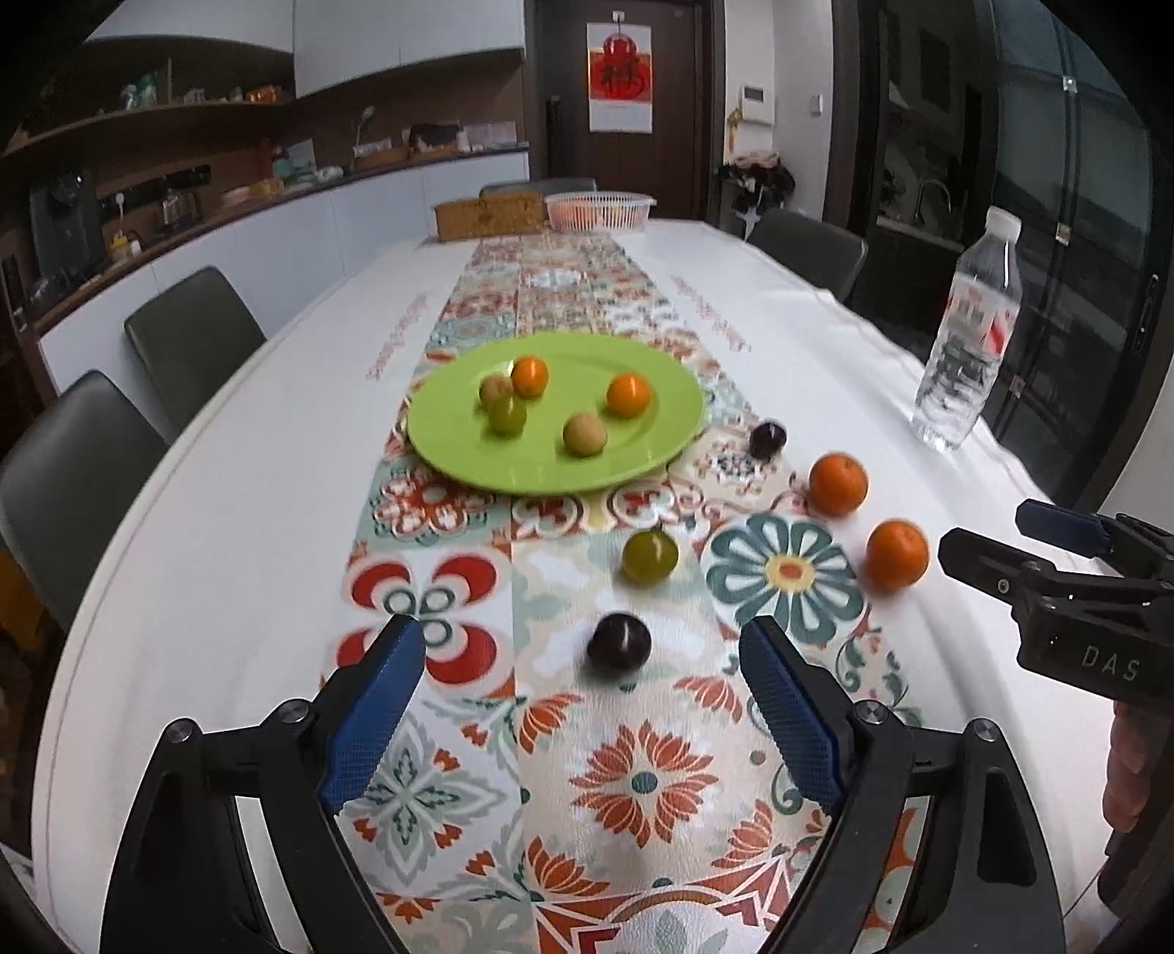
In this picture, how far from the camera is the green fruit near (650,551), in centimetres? 21.3 centimetres
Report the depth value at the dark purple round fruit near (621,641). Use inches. 7.1 inches
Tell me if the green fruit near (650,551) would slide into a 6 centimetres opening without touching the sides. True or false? true
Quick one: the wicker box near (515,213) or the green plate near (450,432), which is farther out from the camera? the wicker box
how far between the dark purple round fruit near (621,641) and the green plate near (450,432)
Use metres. 0.193 metres
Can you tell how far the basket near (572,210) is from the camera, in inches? 34.2 inches
